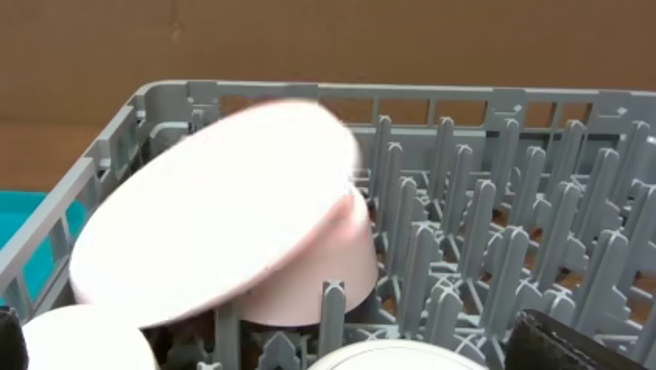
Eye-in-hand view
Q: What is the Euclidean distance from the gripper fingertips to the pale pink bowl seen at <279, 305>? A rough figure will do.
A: Roughly 17 centimetres.
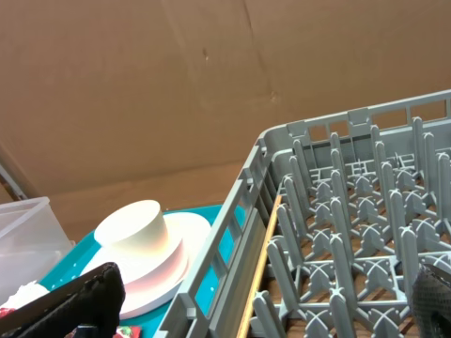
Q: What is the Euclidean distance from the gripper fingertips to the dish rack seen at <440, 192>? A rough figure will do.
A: Roughly 29 centimetres.
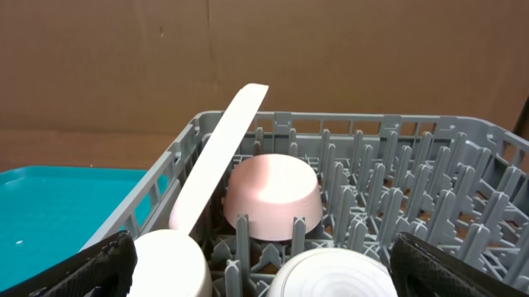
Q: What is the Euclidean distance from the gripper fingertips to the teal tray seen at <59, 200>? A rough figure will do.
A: Roughly 44 centimetres.
